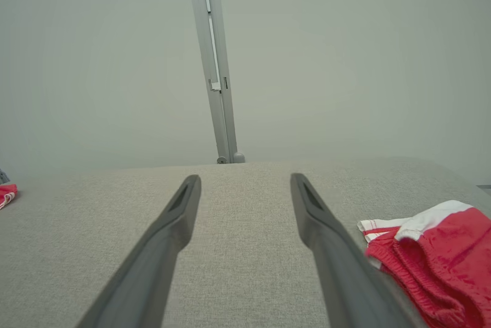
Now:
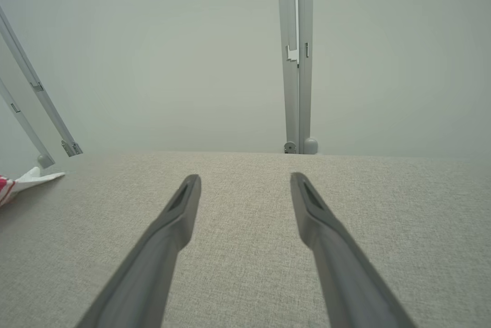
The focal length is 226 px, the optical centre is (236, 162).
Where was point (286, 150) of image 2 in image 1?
[218, 164]
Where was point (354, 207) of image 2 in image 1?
[250, 193]
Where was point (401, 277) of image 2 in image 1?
[270, 229]
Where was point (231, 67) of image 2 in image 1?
[165, 95]
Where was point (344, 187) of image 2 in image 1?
[246, 182]
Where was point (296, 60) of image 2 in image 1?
[219, 90]
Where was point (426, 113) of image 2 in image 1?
[317, 128]
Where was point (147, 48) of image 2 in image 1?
[84, 78]
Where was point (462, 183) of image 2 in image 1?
[321, 172]
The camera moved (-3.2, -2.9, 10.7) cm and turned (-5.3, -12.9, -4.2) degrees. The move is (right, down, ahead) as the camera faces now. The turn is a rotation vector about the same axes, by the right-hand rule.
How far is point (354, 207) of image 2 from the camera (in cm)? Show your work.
Match in image 1: (250, 193)
Lens distortion: small
Corrected for the turn = (250, 193) rotated by (5.3, 12.9, 4.2) degrees = (301, 176)
Parallax in x = 301 - 354 = -53 px
Pixels from centre = 301 - 236 = 65 px
Depth = (focal length * move right - pixels from centre * move ahead) / parallax = (226 * (-3.2) - 65 * 10.7) / (-53) = (-723.2 - 695.5) / (-53) = -1418.7 / (-53) = 26.8 cm
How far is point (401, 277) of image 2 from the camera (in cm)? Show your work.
Match in image 1: (270, 229)
Lens distortion: small
Corrected for the turn = (270, 229) rotated by (5.3, 12.9, 4.2) degrees = (319, 214)
Parallax in x = 319 - 401 = -82 px
Pixels from centre = 319 - 236 = 83 px
Depth = (focal length * move right - pixels from centre * move ahead) / parallax = (226 * (-3.2) - 83 * 10.7) / (-82) = (-723.2 - 888.1) / (-82) = -1611.3 / (-82) = 19.6 cm
